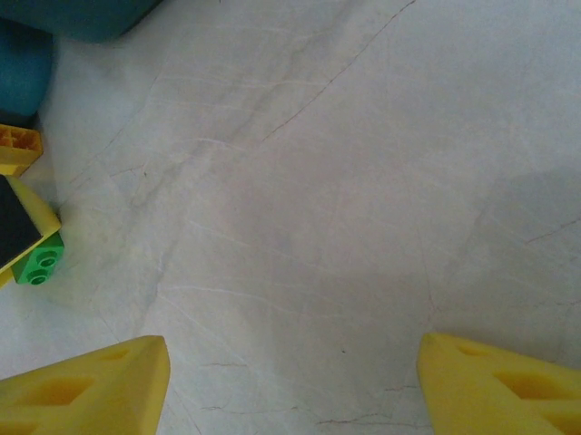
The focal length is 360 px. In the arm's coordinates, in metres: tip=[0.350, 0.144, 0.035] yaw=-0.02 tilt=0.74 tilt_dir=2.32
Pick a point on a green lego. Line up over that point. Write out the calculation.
Green lego: at (41, 263)
Where the gripper would land: (331, 332)
Error right in the picture ≈ -0.170 m
Error up in the picture ≈ 0.017 m
Picture right, in the arm's axes = (cos(yaw), sin(yaw)) = (cos(-0.02), sin(-0.02)) = (1.000, -0.020)
Picture up, in the arm's axes = (-sin(yaw), cos(yaw)) = (0.020, 1.000)
Move = error right × picture right + error up × picture up = -0.170 × (1.000, -0.020) + 0.017 × (0.020, 1.000) = (-0.170, 0.020) m
Goal = tip + move = (0.350, 0.144) + (-0.170, 0.020) = (0.180, 0.164) m
Distance to move = √((-0.170)² + 0.020²) = 0.171 m
Lined up before moving (within 0.02 m)? 0.171 ≥ 0.02, so no
